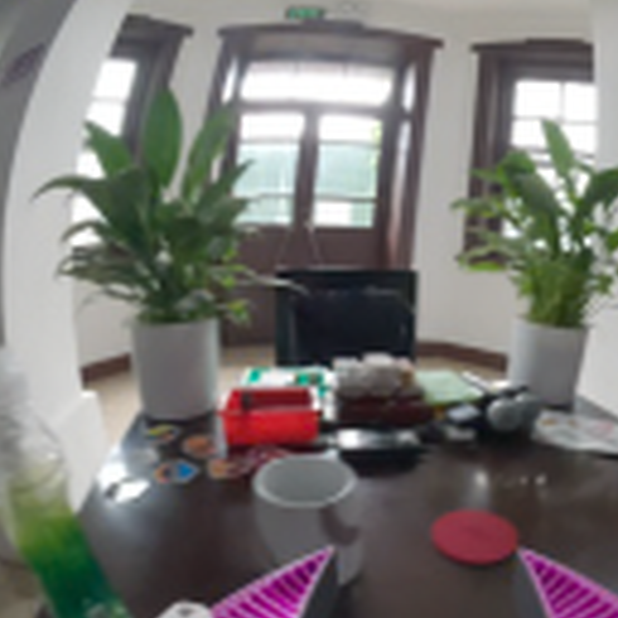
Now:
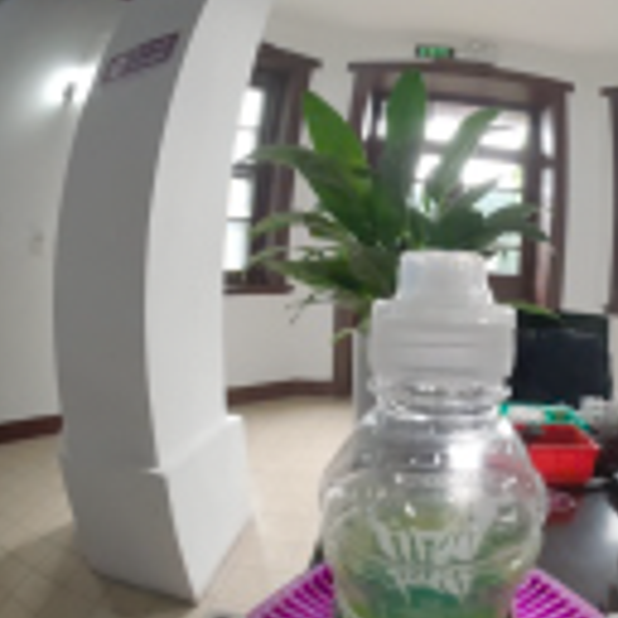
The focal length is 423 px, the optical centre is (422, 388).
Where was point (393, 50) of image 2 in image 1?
[263, 14]
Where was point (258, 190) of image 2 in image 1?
hidden
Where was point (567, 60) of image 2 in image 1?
[441, 17]
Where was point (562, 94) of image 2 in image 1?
[430, 50]
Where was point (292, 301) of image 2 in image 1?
hidden
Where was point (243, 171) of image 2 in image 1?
hidden
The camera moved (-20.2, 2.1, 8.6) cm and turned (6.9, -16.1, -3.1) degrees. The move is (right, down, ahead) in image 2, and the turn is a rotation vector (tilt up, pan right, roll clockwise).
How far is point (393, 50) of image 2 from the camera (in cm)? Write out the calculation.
Match in image 1: (263, 14)
Lens distortion: too large to triangulate
Depth by eye ≈ 282.2 cm
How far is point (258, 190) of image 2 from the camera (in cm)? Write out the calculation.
Match in image 1: hidden, so can't triangulate
Depth by eye ≈ 306.1 cm
